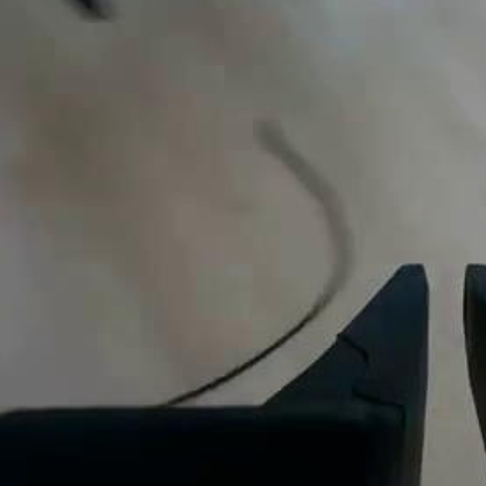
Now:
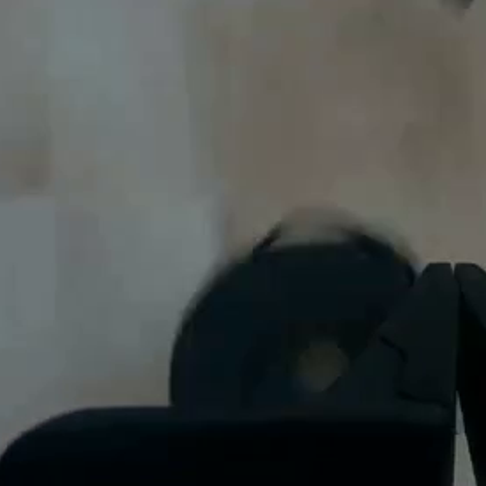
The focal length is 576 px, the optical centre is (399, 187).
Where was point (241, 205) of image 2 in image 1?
out of view
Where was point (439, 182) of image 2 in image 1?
[20, 236]
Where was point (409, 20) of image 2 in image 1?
out of view
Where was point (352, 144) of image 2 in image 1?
out of view
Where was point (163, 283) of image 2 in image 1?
out of view
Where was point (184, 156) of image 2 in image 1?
out of view
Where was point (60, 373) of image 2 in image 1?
out of view
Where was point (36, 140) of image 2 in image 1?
out of view
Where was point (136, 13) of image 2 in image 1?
out of view
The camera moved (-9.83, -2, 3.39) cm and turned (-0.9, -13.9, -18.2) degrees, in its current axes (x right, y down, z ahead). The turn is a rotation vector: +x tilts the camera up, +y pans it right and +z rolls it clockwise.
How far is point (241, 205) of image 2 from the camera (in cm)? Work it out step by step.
In image 1: out of view, so can't triangulate
Depth ≈ 18.2 cm
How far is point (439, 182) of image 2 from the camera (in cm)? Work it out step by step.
In image 1: (20, 236)
Lens distortion: small
Corrected for the turn = (20, 236) rotated by (0.9, 13.9, 18.2) degrees = (198, 135)
Shift in x = 198 - 439 = -241 px
Pixels from centre = 198 - 399 = -201 px
Depth = (focal length * move right - pixels from centre * move ahead) / shift = (576 * (-9.83) - (-201) * 3.39) / (-241) = (-5662.08 - (-681.39)) / (-241) = -4980.69 / (-241) = 20.7 cm
